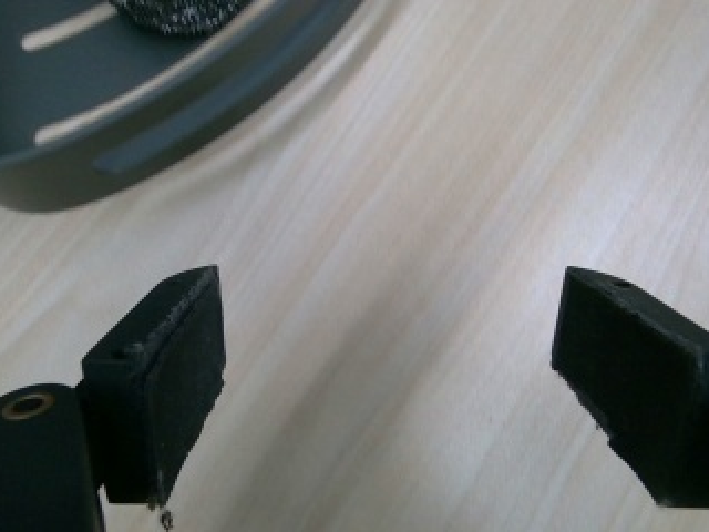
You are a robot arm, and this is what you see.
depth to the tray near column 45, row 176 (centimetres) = 14.7
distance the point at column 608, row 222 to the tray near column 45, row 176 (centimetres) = 19.0
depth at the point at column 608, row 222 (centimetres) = 17.5
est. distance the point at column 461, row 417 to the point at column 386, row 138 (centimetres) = 10.3
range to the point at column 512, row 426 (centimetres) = 16.2
